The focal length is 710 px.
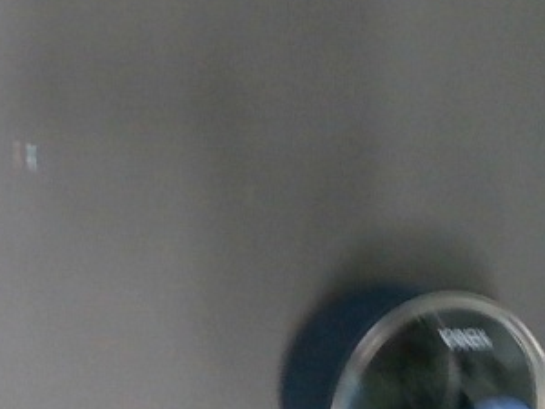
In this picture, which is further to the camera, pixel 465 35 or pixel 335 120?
pixel 465 35

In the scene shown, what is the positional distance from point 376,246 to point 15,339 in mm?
272

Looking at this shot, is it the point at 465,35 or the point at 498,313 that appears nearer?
the point at 498,313

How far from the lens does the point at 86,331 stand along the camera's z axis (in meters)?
0.45

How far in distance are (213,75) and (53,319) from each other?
196 millimetres

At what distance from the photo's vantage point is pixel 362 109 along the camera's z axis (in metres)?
0.54

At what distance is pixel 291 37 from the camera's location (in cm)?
50.8

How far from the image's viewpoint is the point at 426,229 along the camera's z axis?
0.56 meters

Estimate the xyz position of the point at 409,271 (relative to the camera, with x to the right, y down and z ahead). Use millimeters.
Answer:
(102, 51, 559)

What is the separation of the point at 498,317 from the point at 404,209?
0.11 m

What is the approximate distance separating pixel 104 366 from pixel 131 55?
208 millimetres

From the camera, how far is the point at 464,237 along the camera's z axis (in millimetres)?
579

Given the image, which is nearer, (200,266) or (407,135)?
(200,266)

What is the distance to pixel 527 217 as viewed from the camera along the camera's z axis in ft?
1.98

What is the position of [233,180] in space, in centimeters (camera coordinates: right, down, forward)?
(-2.8, -1.6, 49.4)

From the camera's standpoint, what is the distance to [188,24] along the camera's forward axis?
18.68 inches

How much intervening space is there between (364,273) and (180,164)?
0.540 feet

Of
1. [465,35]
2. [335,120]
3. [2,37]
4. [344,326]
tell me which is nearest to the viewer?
[2,37]

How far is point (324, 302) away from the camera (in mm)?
528

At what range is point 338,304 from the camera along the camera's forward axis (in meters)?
0.52

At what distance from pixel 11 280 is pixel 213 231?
14.1 centimetres

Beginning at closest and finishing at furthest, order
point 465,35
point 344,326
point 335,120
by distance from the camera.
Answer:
point 344,326
point 335,120
point 465,35

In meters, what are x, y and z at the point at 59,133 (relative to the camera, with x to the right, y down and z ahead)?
(-0.137, -0.046, 0.440)
